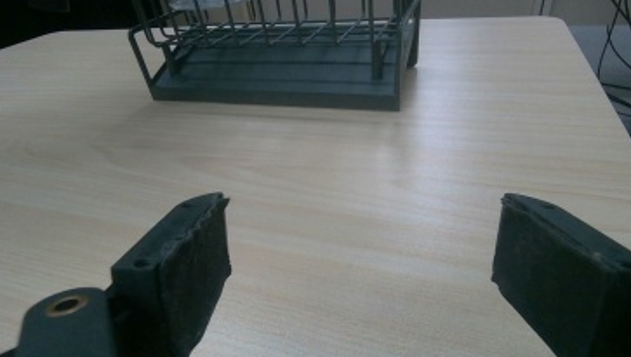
Question: Who is nearer to the camera, the spot at (484, 112) or the spot at (459, 201)? Tell me briefly.
Answer: The spot at (459, 201), it seems.

Question: Less than 79 centimetres from the camera: is that where the basket at pixel (280, 49) is?
Answer: Yes

Question: Depth estimate for the spot at (397, 202), please. Tell me briefly.
Answer: About 20.2 centimetres.

Question: If I'm looking through this camera, how far away is the spot at (305, 46)? Tell me briefly.
Answer: 33.4 centimetres or so.

Question: Seen from the camera, which is farther off, the spot at (452, 82) or the spot at (562, 242)? Answer in a sentence.
Answer: The spot at (452, 82) is deeper.

Question: What depth does the camera see the spot at (169, 86) at? Tell me briefly.
Answer: Approximately 34.3 centimetres.

